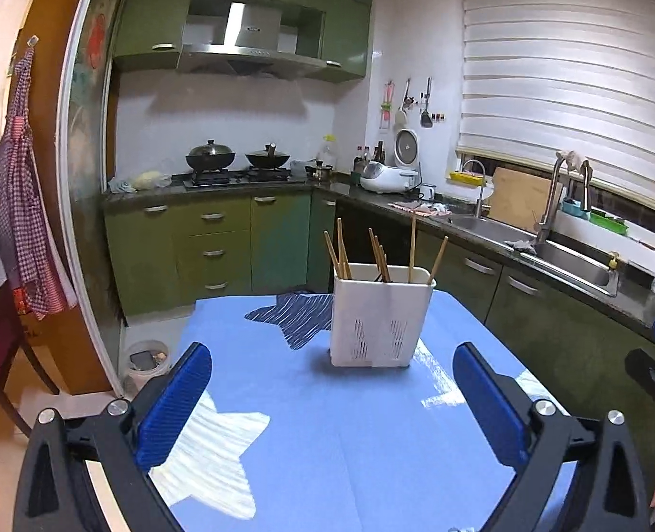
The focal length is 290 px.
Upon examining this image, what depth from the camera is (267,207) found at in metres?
1.709

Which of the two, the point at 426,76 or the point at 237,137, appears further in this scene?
the point at 237,137

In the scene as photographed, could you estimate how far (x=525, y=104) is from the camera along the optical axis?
1.102 m

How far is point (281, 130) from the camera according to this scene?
6.835ft

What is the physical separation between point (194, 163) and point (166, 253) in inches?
22.14

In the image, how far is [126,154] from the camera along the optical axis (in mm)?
1541

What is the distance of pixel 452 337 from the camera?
0.537 meters

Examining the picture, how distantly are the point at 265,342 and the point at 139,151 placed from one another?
1.835 m

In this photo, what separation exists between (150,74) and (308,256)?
173.7cm

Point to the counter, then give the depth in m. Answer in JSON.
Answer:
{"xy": [315, 430], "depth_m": 0.333}

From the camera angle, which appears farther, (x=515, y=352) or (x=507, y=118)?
(x=507, y=118)

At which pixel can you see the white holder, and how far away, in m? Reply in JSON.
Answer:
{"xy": [377, 317], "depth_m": 0.410}

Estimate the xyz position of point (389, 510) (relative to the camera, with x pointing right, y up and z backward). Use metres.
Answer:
(0.064, -0.261, -0.227)

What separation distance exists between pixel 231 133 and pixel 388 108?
1.132 meters

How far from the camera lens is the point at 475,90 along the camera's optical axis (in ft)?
4.372

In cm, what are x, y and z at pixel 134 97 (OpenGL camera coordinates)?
(-130.5, 113.2, -141.9)

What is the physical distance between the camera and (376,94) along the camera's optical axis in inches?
73.40

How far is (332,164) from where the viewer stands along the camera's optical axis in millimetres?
2293

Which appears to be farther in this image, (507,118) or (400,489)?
(507,118)
